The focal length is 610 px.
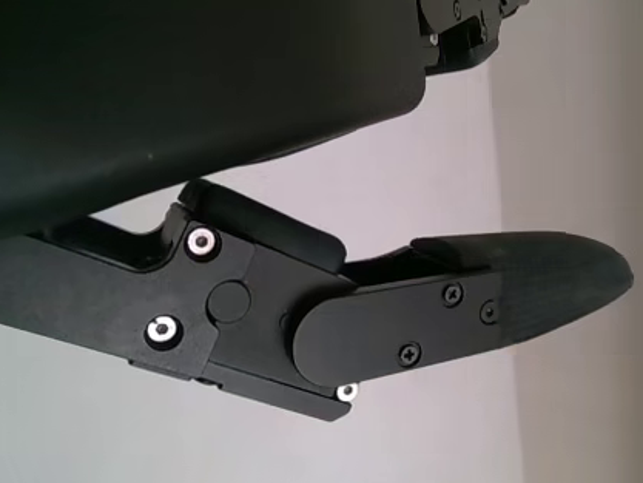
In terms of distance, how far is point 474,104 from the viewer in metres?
0.496

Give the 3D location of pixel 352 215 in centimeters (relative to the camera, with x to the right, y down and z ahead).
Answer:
(1.9, -1.6, 36.3)

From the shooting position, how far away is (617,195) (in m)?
0.498

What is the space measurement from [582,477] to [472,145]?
0.329 meters

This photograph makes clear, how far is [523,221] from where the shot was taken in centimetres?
53.2

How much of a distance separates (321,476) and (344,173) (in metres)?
0.168

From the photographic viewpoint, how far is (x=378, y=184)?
38.2 cm

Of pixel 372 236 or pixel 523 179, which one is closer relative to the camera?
pixel 372 236

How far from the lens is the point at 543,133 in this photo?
0.512 metres

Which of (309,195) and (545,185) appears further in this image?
(545,185)

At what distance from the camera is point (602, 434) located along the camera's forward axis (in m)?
0.539

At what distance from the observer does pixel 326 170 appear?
0.344 m

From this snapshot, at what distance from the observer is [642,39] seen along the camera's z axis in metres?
0.468

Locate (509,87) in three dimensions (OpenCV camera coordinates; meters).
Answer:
(0.165, -0.135, 0.515)

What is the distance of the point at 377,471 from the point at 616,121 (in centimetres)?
34.4

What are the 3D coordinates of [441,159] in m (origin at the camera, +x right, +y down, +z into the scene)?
(0.091, -0.061, 0.448)

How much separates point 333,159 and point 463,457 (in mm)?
258

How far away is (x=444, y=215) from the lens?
452 mm

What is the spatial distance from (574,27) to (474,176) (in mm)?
153

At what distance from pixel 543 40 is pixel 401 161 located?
7.91 inches
